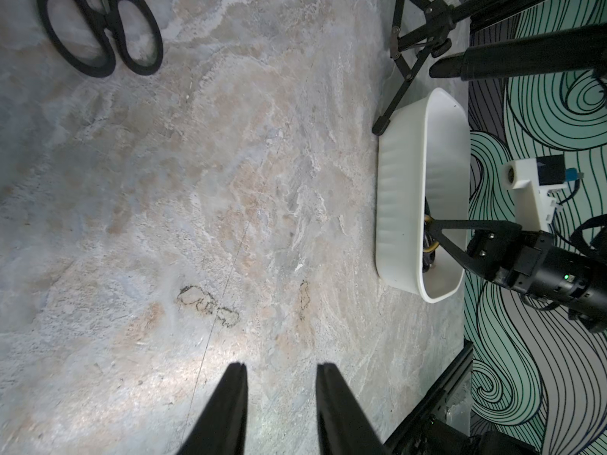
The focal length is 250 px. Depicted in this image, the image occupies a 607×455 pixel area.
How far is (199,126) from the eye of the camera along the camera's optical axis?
0.602 feet

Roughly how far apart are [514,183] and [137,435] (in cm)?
43.9

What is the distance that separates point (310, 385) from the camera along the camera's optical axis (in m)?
0.28

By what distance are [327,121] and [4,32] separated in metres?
0.24

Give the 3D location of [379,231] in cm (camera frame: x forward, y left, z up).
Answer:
(34.4, -9.7, -0.6)

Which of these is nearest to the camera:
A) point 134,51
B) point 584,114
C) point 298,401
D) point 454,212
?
point 134,51

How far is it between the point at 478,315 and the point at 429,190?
0.43 meters

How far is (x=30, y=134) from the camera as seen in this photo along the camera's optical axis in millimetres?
121

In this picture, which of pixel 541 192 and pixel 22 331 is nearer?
pixel 22 331

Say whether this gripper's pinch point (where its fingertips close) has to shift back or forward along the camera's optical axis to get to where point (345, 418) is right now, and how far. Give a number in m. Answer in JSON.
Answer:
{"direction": "back", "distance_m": 0.028}

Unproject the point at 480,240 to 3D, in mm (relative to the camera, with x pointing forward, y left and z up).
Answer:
(336, -216, -15)

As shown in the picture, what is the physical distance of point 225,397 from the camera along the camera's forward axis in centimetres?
7.3

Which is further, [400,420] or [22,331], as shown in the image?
[400,420]

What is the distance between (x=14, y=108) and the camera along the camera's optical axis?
11.7cm

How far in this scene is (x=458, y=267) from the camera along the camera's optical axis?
15.86 inches

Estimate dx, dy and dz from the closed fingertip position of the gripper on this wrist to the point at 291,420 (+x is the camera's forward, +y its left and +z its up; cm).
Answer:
(16.2, 0.5, -13.2)

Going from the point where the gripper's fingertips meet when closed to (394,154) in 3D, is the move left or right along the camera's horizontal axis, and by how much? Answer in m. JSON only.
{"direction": "right", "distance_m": 0.118}

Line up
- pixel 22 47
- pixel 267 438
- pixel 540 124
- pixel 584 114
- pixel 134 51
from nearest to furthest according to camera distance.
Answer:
pixel 22 47 → pixel 134 51 → pixel 267 438 → pixel 584 114 → pixel 540 124

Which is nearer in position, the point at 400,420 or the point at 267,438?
the point at 267,438

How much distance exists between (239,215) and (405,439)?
45.1 cm

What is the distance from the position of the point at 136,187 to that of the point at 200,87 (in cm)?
8.3

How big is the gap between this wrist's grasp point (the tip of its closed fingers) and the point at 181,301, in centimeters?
11.7

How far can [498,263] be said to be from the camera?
0.32 meters

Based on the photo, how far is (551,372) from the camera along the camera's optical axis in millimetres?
604

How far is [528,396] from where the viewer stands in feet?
2.08

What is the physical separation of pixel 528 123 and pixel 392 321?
0.53 m

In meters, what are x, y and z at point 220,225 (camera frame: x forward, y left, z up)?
(0.198, 0.067, 0.001)
